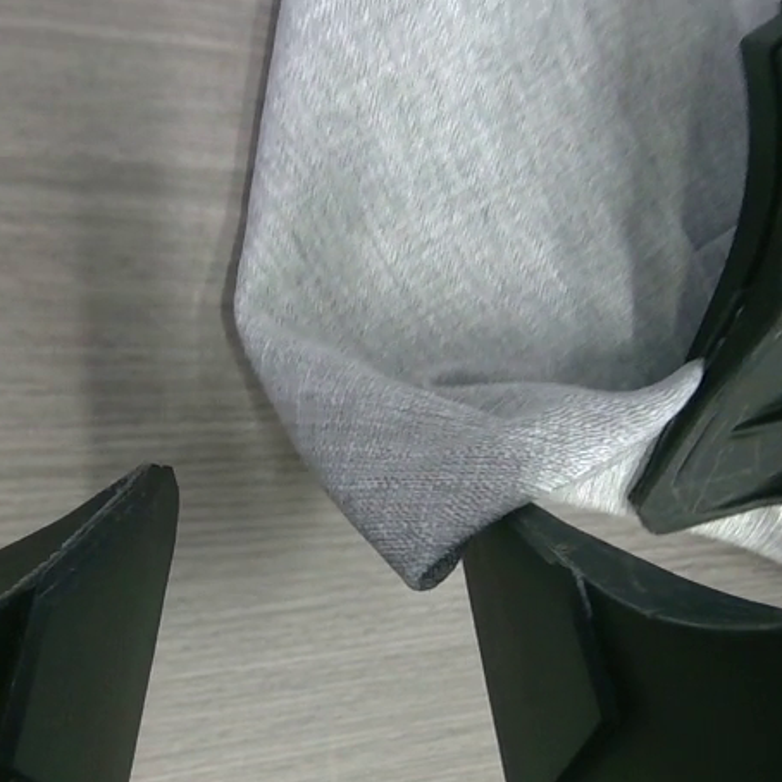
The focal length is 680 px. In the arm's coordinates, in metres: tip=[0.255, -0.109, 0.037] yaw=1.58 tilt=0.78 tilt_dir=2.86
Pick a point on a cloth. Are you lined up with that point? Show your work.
Cloth: pixel (498, 174)
Going straight down, the gripper lands at: (315, 489)
Offset right in the picture ~ 0.056 m
Offset up in the picture ~ 0.074 m
Picture right, in the arm's axes = (cos(yaw), sin(yaw)) = (cos(1.58), sin(1.58)) = (-0.009, 1.000)
Picture up, in the arm's axes = (-sin(yaw), cos(yaw)) = (-1.000, -0.009)
Move = offset right * picture right + offset up * picture up = 0.056 * (-0.009, 1.000) + 0.074 * (-1.000, -0.009) = (-0.075, 0.055) m
Target = tip + move = (0.255, -0.109) + (-0.075, 0.055) = (0.180, -0.054) m
Distance to move = sqrt((-0.075)**2 + 0.055**2) = 0.093 m
Lined up (within 0.02 m)? 0.093 >= 0.02, so no
